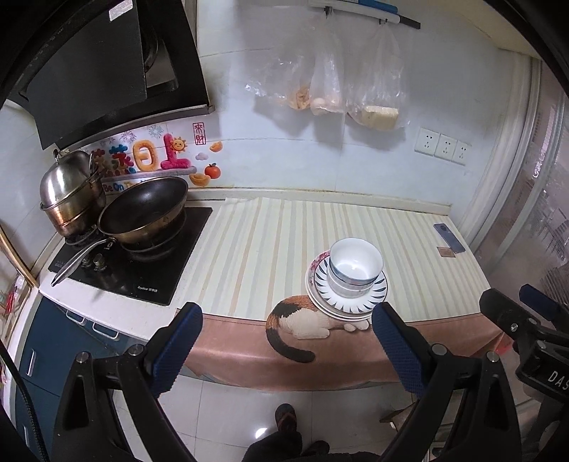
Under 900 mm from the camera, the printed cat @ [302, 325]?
yes
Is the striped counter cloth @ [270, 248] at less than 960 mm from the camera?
yes
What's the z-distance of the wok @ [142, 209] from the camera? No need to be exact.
610 mm
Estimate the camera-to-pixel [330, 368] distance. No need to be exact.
394 mm
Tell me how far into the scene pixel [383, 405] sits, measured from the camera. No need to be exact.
845 mm
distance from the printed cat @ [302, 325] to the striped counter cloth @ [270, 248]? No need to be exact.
244 mm
